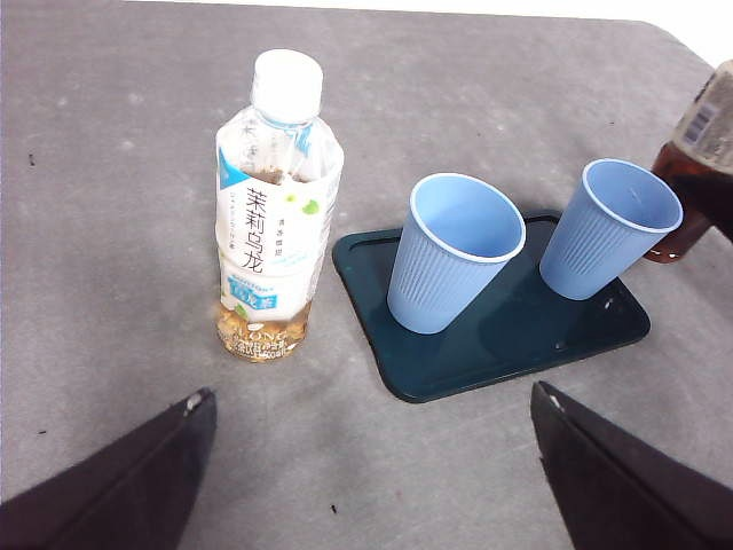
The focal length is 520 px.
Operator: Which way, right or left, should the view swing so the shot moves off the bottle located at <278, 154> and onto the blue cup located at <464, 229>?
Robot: right
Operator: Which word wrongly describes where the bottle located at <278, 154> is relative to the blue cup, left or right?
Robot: right
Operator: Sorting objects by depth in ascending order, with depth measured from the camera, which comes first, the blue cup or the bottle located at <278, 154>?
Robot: the bottle
